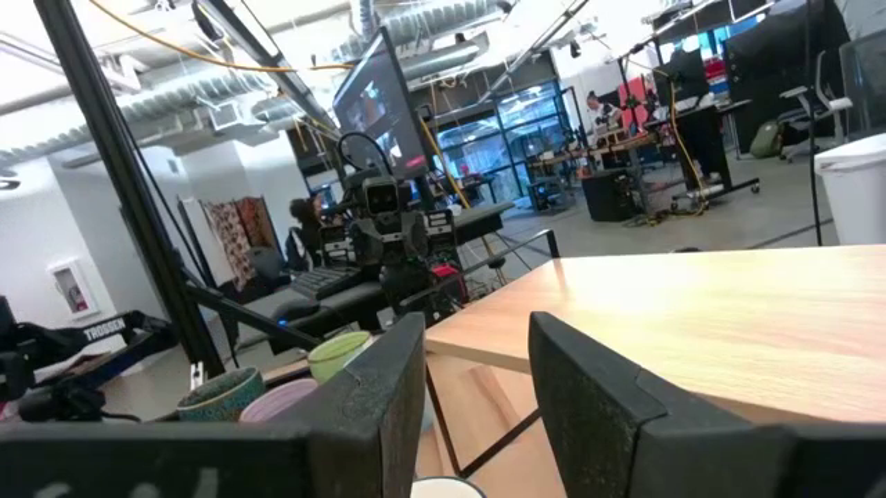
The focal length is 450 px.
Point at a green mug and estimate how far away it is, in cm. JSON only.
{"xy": [339, 350], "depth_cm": 57.3}
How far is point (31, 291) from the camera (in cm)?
396.6
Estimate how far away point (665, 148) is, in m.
4.62
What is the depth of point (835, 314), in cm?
23.5
